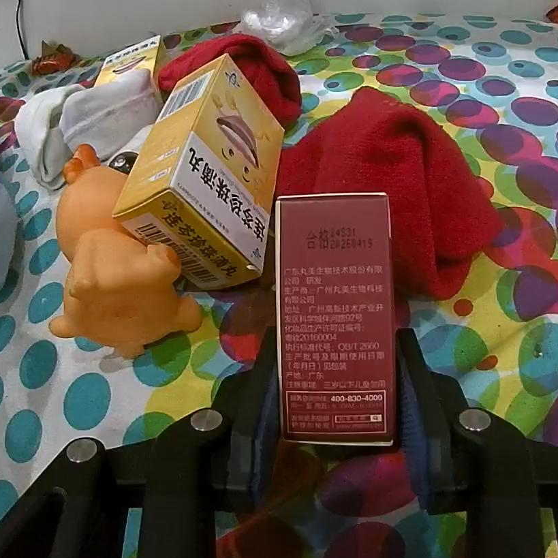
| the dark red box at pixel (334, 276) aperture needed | 1.1 inches |
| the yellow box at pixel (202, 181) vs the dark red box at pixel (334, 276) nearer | The dark red box |
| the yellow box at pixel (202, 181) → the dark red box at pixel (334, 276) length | 2.4 inches |
